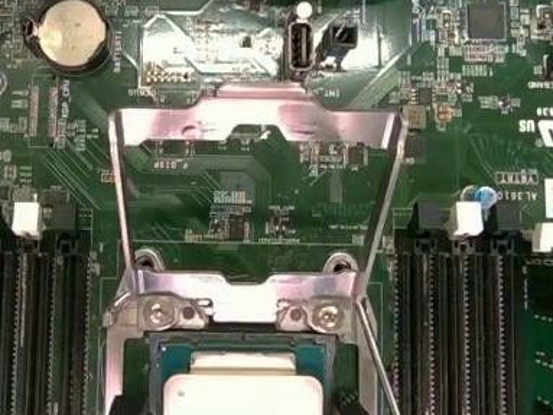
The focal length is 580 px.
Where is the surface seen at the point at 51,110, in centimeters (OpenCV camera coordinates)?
(-6.6, -2.8, 16.0)

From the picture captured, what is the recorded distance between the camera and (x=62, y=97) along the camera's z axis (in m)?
0.161

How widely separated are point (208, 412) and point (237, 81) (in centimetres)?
9.1

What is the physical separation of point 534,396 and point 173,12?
14.5 centimetres

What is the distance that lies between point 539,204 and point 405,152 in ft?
0.137

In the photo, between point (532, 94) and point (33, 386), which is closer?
point (33, 386)

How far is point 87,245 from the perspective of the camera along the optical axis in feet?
0.521

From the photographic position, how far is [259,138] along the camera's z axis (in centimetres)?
16.7

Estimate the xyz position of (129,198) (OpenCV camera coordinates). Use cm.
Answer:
(-4.2, -0.2, 16.1)

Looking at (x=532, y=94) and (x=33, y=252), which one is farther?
(x=532, y=94)

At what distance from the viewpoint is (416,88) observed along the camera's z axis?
17.4 cm

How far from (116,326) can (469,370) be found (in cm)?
9.8

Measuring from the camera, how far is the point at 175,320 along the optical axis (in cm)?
15.2

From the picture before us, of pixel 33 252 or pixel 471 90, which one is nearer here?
pixel 33 252

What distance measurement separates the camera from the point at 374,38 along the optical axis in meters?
0.173

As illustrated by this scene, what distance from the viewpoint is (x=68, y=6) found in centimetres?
15.7

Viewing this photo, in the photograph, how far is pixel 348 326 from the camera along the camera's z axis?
0.163 metres
